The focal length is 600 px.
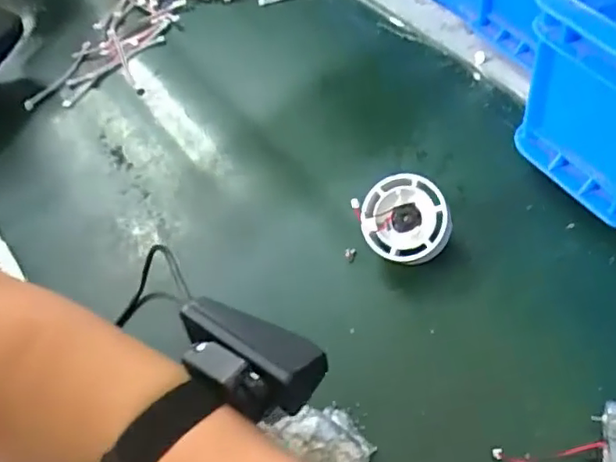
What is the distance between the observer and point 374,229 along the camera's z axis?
37.8 centimetres

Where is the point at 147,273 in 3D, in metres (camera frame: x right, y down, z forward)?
(-0.095, 0.025, 0.386)

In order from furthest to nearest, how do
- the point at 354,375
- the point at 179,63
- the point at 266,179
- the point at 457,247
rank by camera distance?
1. the point at 179,63
2. the point at 266,179
3. the point at 457,247
4. the point at 354,375

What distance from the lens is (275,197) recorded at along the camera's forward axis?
433 millimetres

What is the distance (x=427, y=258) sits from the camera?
38.0cm

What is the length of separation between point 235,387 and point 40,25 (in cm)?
49.5

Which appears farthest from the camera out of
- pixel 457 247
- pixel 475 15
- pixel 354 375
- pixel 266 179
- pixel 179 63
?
pixel 179 63

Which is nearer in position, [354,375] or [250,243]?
[354,375]

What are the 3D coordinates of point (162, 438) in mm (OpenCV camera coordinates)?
(-58, 85, 260)

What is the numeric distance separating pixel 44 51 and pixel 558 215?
1.527ft

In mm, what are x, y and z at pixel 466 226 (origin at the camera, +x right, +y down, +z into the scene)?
(109, -3, 395)

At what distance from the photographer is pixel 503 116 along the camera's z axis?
1.458 feet

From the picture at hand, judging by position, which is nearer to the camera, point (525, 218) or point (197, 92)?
point (525, 218)

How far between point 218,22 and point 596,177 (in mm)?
399

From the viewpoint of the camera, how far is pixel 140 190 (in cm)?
46.1

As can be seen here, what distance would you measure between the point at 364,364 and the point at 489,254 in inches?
4.38

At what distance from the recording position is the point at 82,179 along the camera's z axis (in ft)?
1.570

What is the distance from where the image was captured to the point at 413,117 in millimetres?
468

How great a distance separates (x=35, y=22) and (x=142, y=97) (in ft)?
0.611

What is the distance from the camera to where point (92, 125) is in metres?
0.508

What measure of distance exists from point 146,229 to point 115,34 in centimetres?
23.0

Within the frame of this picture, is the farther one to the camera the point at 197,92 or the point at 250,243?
the point at 197,92

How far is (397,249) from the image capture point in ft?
1.211
